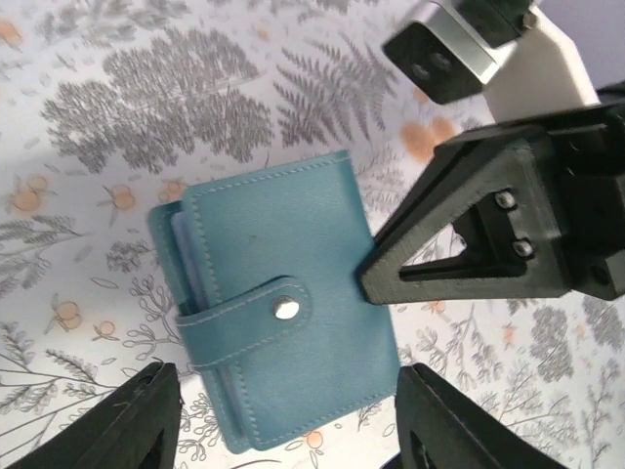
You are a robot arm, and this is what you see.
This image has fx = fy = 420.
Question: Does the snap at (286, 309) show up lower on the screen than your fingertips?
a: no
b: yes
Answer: a

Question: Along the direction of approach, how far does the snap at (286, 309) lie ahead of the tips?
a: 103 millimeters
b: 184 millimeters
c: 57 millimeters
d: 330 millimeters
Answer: c

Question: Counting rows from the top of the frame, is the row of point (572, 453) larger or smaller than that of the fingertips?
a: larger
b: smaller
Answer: a

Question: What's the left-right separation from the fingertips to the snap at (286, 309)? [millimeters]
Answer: left 1 millimeter

